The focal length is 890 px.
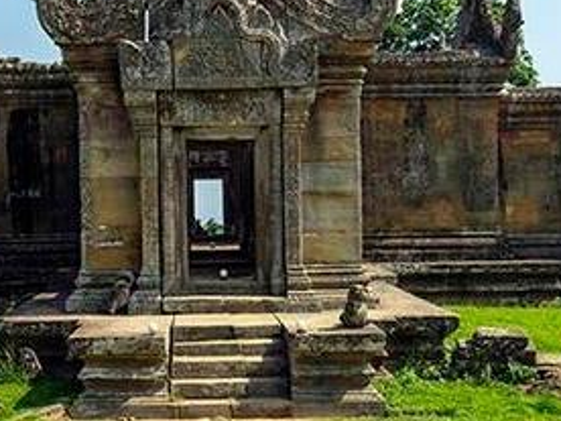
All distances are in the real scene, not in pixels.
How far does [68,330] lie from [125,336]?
1489 millimetres

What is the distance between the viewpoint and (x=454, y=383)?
10430 mm

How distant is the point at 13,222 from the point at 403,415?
11285 mm

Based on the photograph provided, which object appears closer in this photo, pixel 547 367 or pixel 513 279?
pixel 547 367

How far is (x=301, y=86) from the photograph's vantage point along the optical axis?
11.5 m

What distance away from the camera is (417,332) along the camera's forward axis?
10750 millimetres

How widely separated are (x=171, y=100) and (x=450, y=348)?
186 inches

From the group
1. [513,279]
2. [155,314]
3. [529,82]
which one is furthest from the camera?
[529,82]

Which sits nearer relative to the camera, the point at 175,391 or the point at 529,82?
the point at 175,391

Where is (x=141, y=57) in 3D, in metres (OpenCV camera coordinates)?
(-1.79, -1.96, 11.36)

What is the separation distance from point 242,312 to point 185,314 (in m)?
0.73

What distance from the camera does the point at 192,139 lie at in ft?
38.7

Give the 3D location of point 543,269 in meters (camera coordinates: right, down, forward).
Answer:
(5.05, 1.12, 17.39)

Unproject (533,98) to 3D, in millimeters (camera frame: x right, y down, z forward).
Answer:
(5294, -2348, 18806)

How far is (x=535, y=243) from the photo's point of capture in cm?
1876

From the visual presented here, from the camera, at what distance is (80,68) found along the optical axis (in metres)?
11.8

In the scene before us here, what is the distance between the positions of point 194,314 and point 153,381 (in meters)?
1.90

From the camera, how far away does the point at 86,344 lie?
9.71m

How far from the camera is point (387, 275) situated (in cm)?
1514

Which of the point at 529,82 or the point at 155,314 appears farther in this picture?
the point at 529,82

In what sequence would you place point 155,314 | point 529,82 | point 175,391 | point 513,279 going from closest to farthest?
point 175,391 → point 155,314 → point 513,279 → point 529,82

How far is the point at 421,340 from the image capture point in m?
10.9

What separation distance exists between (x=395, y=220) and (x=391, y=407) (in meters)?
9.03
